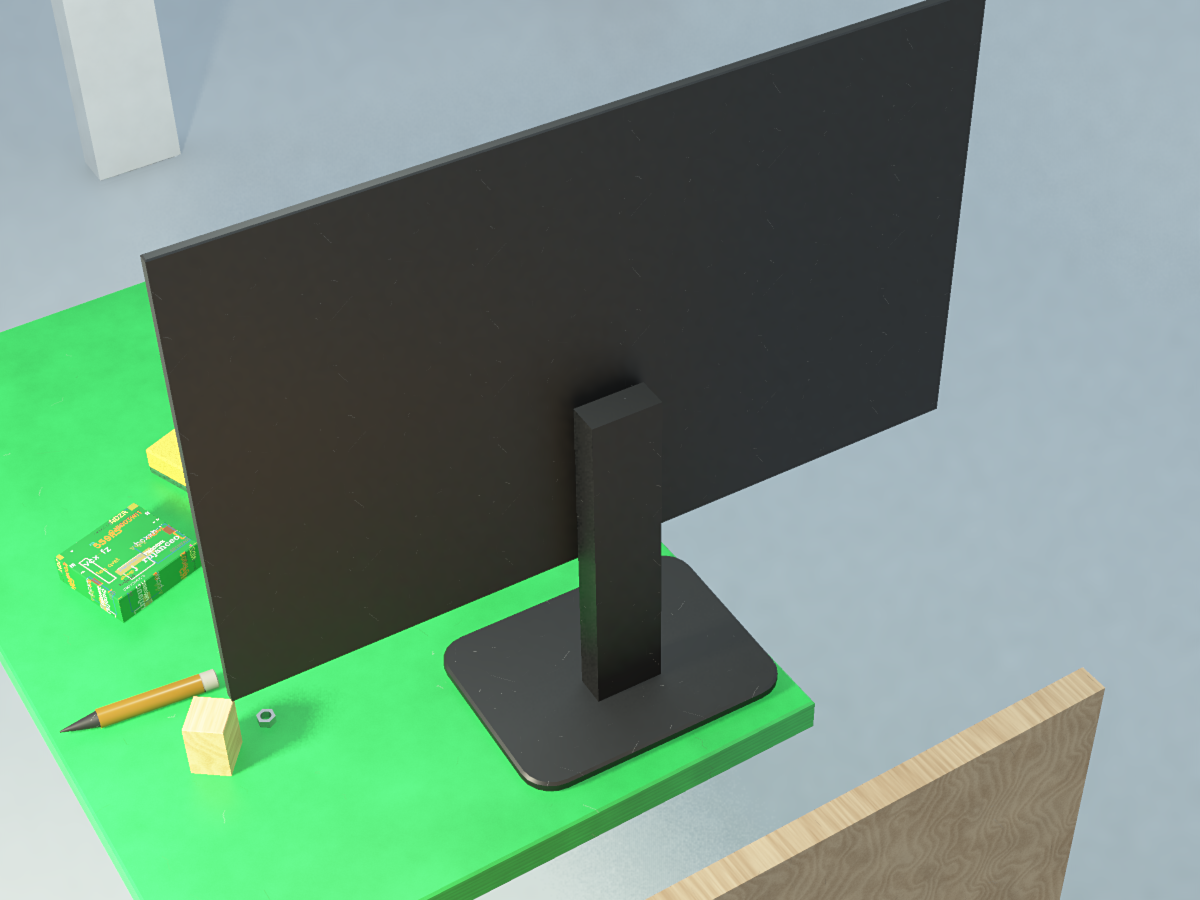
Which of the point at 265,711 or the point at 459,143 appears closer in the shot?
the point at 265,711

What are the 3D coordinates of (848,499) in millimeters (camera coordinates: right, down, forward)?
(317, 63, 2637)

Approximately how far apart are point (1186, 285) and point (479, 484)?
1844 mm

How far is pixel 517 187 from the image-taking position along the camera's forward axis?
1.258 metres

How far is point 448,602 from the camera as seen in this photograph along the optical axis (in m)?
1.444

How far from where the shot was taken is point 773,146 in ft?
4.430

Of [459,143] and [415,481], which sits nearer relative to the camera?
[415,481]

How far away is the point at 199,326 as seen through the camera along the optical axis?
1194 millimetres

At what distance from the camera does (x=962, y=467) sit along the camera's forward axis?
268.0 centimetres

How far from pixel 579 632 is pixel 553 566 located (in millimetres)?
144

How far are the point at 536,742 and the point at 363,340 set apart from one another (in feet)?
1.304

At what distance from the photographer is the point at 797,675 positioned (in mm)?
2410

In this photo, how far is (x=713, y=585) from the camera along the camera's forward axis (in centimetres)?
252.4

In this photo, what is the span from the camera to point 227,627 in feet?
4.417

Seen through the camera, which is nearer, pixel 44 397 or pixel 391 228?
pixel 391 228

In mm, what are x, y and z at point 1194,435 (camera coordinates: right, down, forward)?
(783, -19, 2720)

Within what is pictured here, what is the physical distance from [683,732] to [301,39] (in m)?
2.265
